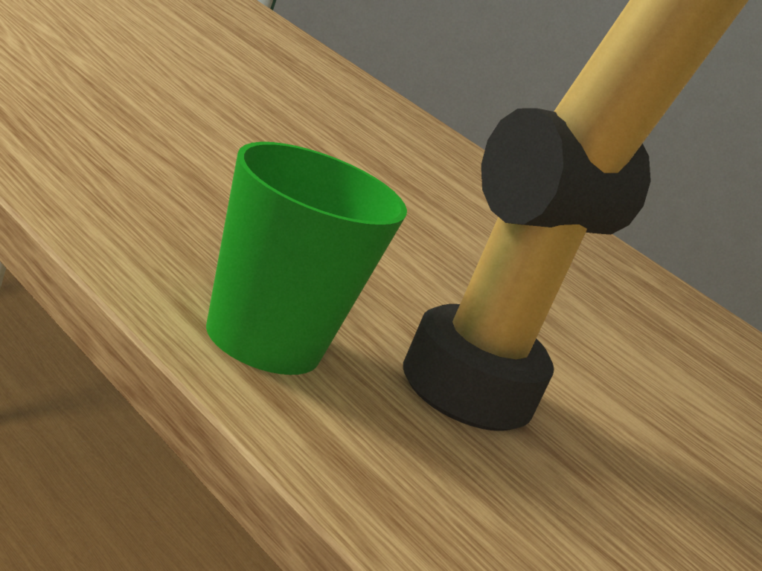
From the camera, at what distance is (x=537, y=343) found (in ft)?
2.114

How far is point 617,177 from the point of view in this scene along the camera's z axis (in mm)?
580

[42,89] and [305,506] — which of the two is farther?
[42,89]

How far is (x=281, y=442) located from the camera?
1.764ft

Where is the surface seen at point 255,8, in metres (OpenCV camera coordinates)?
(-0.124, -0.273, 1.249)

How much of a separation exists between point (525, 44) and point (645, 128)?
10.511 ft

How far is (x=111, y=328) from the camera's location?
585 mm

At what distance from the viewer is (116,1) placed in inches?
42.56

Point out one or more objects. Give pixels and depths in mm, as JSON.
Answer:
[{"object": "cup", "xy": [295, 253], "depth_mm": 556}]

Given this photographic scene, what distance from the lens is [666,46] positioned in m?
0.536

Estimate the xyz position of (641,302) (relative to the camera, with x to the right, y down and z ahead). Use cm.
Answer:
(18.0, 1.2, 87.5)

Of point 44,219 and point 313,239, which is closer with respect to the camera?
point 313,239

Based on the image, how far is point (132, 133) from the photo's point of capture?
80.8cm

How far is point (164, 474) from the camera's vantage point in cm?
204.8

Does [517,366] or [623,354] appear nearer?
[517,366]

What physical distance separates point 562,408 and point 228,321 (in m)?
0.194

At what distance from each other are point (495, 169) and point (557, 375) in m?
0.163

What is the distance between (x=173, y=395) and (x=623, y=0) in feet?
10.517
